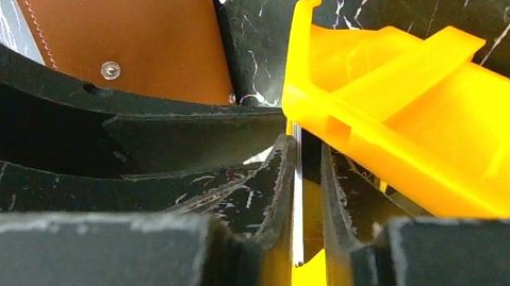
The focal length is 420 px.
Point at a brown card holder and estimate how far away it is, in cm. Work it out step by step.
Pixel: (122, 20)
Edge pixels: (42, 54), (216, 16)
Size in pixels = √((216 − 42)² + (54 − 16)²) = 178 px
Actual size ≈ 8.3 cm
Depth = focal length × actual size / size in pixels = 420 × 8.3 / 178 = 19.6 cm
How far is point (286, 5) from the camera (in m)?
0.197
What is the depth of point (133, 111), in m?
0.148
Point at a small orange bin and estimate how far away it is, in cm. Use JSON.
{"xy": [461, 137], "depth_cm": 10.1}
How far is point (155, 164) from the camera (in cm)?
16.3
